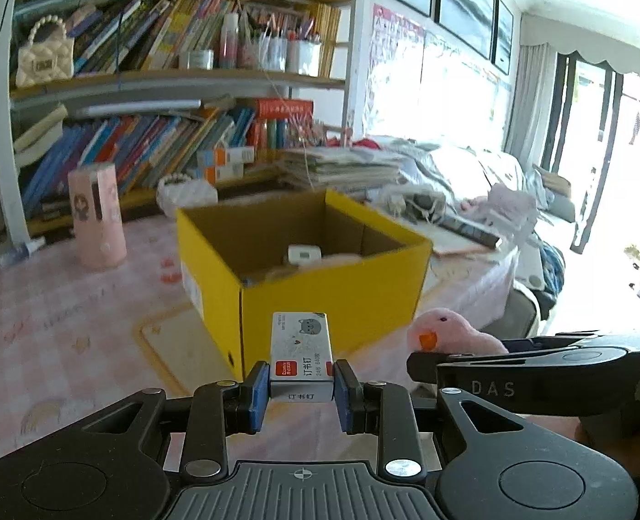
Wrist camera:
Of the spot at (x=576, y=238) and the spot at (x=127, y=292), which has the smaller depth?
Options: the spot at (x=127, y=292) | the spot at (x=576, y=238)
the spot at (x=127, y=292)
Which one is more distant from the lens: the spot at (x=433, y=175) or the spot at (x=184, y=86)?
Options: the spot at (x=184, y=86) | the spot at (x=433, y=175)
the spot at (x=433, y=175)
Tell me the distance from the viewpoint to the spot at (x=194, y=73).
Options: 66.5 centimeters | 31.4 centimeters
66.5 centimeters
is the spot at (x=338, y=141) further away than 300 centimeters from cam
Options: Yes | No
No
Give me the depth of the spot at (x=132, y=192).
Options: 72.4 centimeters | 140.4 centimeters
72.4 centimeters
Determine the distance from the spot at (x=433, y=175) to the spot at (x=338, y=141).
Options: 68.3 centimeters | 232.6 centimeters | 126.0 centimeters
68.3 centimeters
